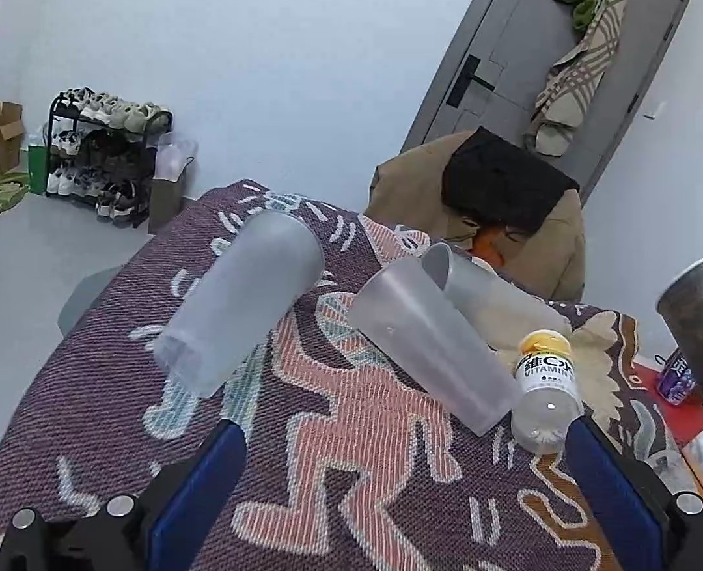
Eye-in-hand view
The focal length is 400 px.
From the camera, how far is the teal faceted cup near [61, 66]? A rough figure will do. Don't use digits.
no teal faceted cup visible
Please compute the straight-line distance between the surface at [168, 334] and the surface at [602, 59]. A rough figure will do. Don't use digits.
one hundred seventy-four centimetres
Is there a yellow-capped bottle in this image? Reply YES or NO.
YES
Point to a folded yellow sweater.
folded yellow sweater not visible
What's the depth to the patterned tablecloth near [340, 478]? A rough figure will do. Don't use digits.
twenty-four centimetres
Does the surface at [647, 299] lie farther from the camera than the surface at [190, 95]? Reply YES or NO.
NO
i need the depth for the frosted plastic cup near [239, 303]
A rough figure will do. Don't use digits.
twenty-eight centimetres
